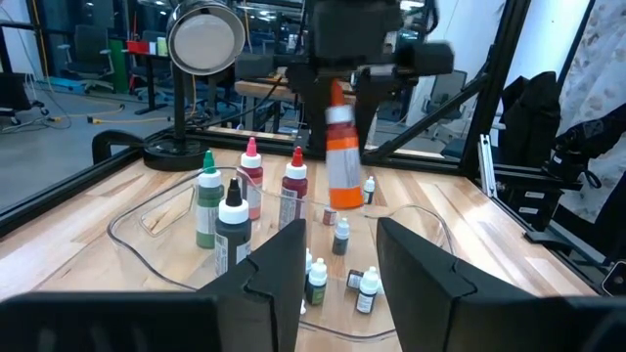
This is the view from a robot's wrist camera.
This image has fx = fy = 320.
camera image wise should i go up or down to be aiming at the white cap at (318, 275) down
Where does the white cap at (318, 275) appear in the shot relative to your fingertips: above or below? below
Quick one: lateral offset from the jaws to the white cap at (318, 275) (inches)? left: 0.3
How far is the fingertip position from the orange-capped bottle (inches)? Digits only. 7.2
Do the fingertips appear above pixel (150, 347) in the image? yes
